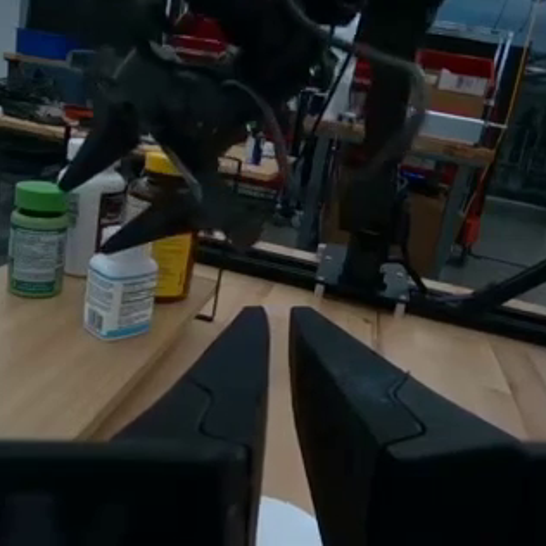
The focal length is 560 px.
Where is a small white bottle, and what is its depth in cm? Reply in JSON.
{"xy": [121, 279], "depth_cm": 44.9}
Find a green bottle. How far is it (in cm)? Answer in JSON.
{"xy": [42, 220], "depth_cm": 47.1}
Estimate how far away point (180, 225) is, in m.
0.385
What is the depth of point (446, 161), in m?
2.659
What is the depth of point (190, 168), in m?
0.387
